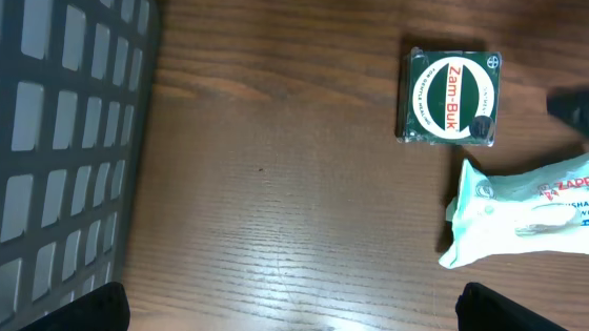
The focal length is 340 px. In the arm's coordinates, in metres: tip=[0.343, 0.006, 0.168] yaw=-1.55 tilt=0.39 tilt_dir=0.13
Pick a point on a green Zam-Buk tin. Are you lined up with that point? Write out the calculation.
Green Zam-Buk tin: at (449, 85)
Where the gripper would land: (298, 209)
Error right in the image ≈ 0.103 m
Error up in the image ≈ 0.091 m
Image right, in the arm's axes = (cos(yaw), sin(yaw)) = (cos(-1.55), sin(-1.55)) = (0.021, -1.000)
Image up, in the arm's axes = (-sin(yaw), cos(yaw)) = (1.000, 0.021)
Move = error right · image right + error up · image up = 0.103 · (0.021, -1.000) + 0.091 · (1.000, 0.021) = (0.093, -0.101) m
New position = tip + move = (0.343, 0.006) + (0.093, -0.101) = (0.436, -0.095) m
Length of the move = √(0.093² + (-0.101)²) = 0.137 m
Lined up (within 0.02 m)? 0.137 ≥ 0.02, so no
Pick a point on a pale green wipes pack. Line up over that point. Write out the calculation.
Pale green wipes pack: at (545, 209)
Where the gripper would land: (298, 209)
Error right in the image ≈ 0.165 m
Error up in the image ≈ 0.009 m
Image right, in the arm's axes = (cos(yaw), sin(yaw)) = (cos(-1.55), sin(-1.55)) = (0.021, -1.000)
Image up, in the arm's axes = (-sin(yaw), cos(yaw)) = (1.000, 0.021)
Move = error right · image right + error up · image up = 0.165 · (0.021, -1.000) + 0.009 · (1.000, 0.021) = (0.012, -0.165) m
New position = tip + move = (0.343, 0.006) + (0.012, -0.165) = (0.355, -0.159) m
Length of the move = √(0.012² + (-0.165)²) = 0.165 m
Lined up already (within 0.02 m)? 0.165 ≥ 0.02, so no
